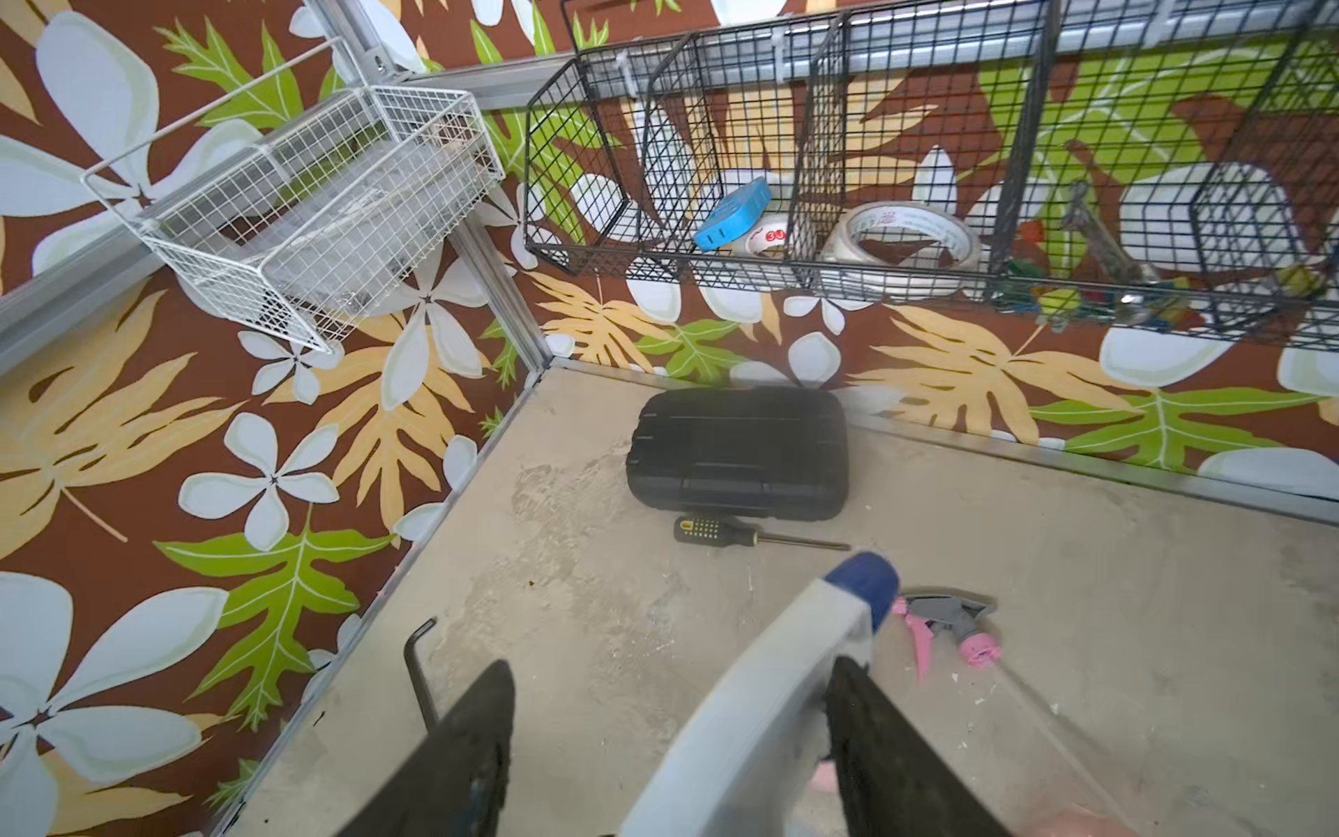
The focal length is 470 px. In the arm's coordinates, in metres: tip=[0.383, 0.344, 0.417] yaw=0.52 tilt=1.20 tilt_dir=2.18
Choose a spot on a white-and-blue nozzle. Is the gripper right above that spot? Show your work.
White-and-blue nozzle: at (783, 689)
Going straight down, the gripper lands at: (782, 824)
Gap right in the image: about 0.023 m
Gap up in the image: about -0.005 m, ignoring height (the point only appears above the landing spot because of the viewpoint)
Image right, in the arm's axes = (cos(yaw), sin(yaw)) = (cos(0.52), sin(0.52)) = (0.868, 0.497)
Image up, in the arm's axes = (-sin(yaw), cos(yaw)) = (-0.497, 0.868)
Move = gap right * image right + gap up * image up = 0.023 * (0.868, 0.497) + (-0.005) * (-0.497, 0.868) = (0.022, 0.007) m
Target = tip + move = (0.383, 0.344) + (0.022, 0.007) = (0.405, 0.351) m
Distance to move = sqrt(0.022^2 + 0.007^2) = 0.023 m
Lined up (within 0.02 m)? 0.023 >= 0.02, so no
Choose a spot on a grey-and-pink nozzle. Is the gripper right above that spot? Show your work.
Grey-and-pink nozzle: at (946, 613)
Going straight down, the gripper lands at: (782, 824)
Gap right in the image: about 0.172 m
Gap up in the image: about 0.139 m
Image right, in the arm's axes = (cos(yaw), sin(yaw)) = (cos(0.52), sin(0.52)) = (0.868, 0.497)
Image up, in the arm's axes = (-sin(yaw), cos(yaw)) = (-0.497, 0.868)
Move = gap right * image right + gap up * image up = 0.172 * (0.868, 0.497) + 0.139 * (-0.497, 0.868) = (0.080, 0.206) m
Target = tip + move = (0.383, 0.344) + (0.080, 0.206) = (0.463, 0.550) m
Distance to move = sqrt(0.080^2 + 0.206^2) = 0.221 m
Lined up (within 0.02 m)? 0.221 >= 0.02, so no
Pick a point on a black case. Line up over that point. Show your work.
Black case: at (735, 453)
Going straight down, the gripper lands at: (782, 824)
Gap right in the image: about -0.001 m
Gap up in the image: about 0.297 m
Image right, in the arm's axes = (cos(yaw), sin(yaw)) = (cos(0.52), sin(0.52)) = (0.868, 0.497)
Image up, in the arm's axes = (-sin(yaw), cos(yaw)) = (-0.497, 0.868)
Move = gap right * image right + gap up * image up = -0.001 * (0.868, 0.497) + 0.297 * (-0.497, 0.868) = (-0.148, 0.257) m
Target = tip + move = (0.383, 0.344) + (-0.148, 0.257) = (0.235, 0.601) m
Distance to move = sqrt((-0.148)^2 + 0.257^2) = 0.297 m
Lined up before the move (within 0.02 m)? 0.297 >= 0.02, so no
